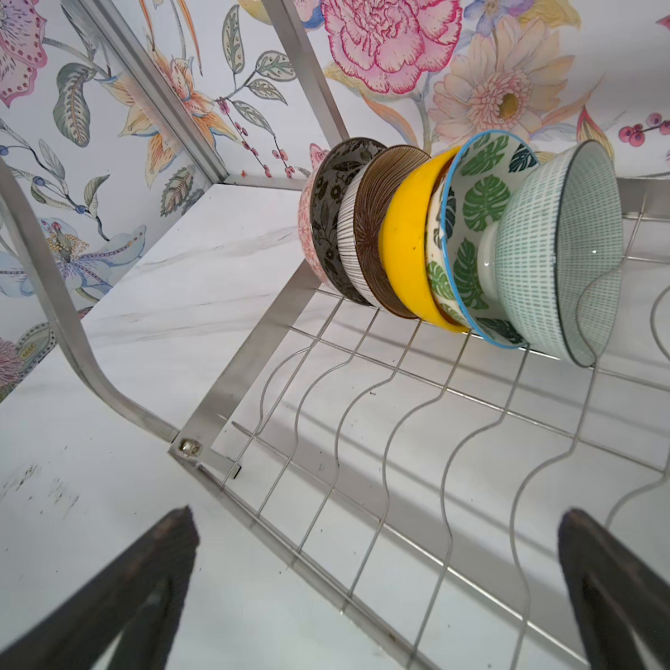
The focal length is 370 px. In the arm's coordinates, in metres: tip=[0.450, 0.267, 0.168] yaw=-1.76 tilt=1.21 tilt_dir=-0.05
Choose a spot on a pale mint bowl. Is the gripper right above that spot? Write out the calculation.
Pale mint bowl: pixel (545, 261)
Where the gripper would land: (469, 611)
Gap right in the image ≈ 0.069 m
Gap up in the image ≈ 0.105 m
Image right, in the arm's axes = (cos(yaw), sin(yaw)) = (cos(-1.76), sin(-1.76)) = (-0.188, -0.982)
Image up, in the arm's axes = (-sin(yaw), cos(yaw)) = (0.982, -0.188)
Move = gap right · image right + gap up · image up = 0.069 · (-0.188, -0.982) + 0.105 · (0.982, -0.188) = (0.090, -0.087) m
Target = tip + move = (0.450, 0.267) + (0.090, -0.087) = (0.540, 0.180) m
Length of the move = √(0.090² + (-0.087)²) = 0.125 m
Lined up (within 0.02 m)? 0.125 ≥ 0.02, so no
